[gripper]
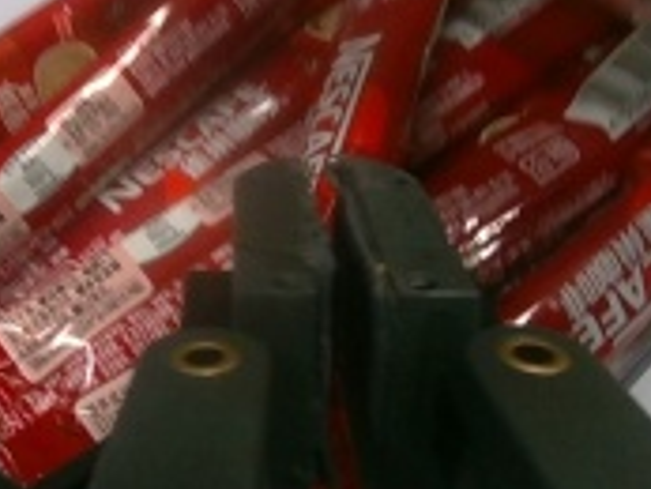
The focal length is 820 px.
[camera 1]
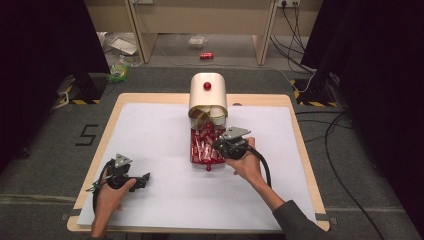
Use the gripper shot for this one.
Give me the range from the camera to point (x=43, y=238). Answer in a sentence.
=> The image puts point (x=43, y=238) at a depth of 14.0 centimetres.
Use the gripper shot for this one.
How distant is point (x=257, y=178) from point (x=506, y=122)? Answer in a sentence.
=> The actual distance between point (x=506, y=122) and point (x=257, y=178) is close to 6.5 centimetres.
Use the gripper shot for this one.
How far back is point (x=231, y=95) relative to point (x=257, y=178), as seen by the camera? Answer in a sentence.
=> Measured from the camera, point (x=231, y=95) sits behind point (x=257, y=178) by 5.4 centimetres.
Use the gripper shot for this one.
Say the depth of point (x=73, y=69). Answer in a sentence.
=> Judging by eye, point (x=73, y=69) is 14.8 centimetres from the camera.
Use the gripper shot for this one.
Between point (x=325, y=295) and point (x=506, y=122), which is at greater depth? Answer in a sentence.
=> Of the pair point (x=325, y=295) and point (x=506, y=122), the one farther out is point (x=506, y=122).
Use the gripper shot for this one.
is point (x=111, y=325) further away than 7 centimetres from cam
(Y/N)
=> Y
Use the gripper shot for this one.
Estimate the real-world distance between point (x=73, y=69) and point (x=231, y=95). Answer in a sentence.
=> Point (x=73, y=69) and point (x=231, y=95) are 3.1 centimetres apart.
